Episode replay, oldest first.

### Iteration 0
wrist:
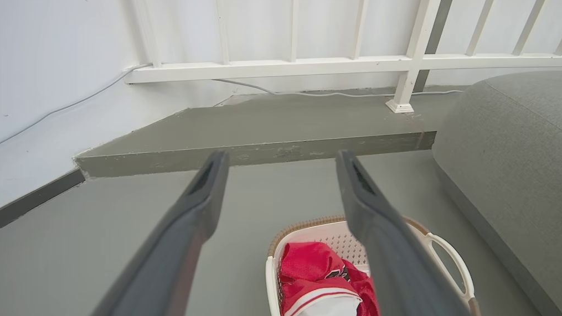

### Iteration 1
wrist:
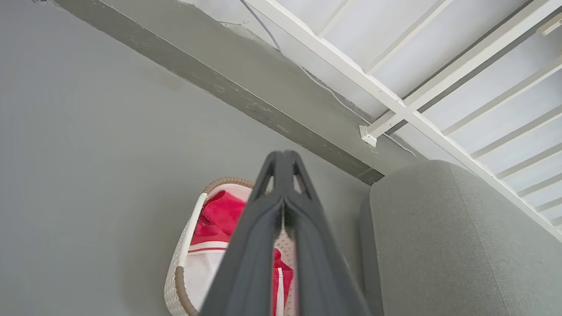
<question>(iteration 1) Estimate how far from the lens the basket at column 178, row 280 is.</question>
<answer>334 mm</answer>
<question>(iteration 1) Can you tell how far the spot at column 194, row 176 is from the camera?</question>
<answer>585 mm</answer>
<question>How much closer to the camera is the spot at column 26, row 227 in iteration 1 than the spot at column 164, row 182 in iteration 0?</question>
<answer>374 mm</answer>
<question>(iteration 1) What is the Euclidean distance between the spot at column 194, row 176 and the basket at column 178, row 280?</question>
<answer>281 mm</answer>
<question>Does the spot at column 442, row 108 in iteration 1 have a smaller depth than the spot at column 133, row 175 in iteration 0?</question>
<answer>no</answer>
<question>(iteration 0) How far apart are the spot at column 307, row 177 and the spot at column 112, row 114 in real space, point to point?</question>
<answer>574 mm</answer>
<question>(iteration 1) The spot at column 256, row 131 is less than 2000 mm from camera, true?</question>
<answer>yes</answer>
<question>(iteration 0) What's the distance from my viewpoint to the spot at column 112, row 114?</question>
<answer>730 mm</answer>
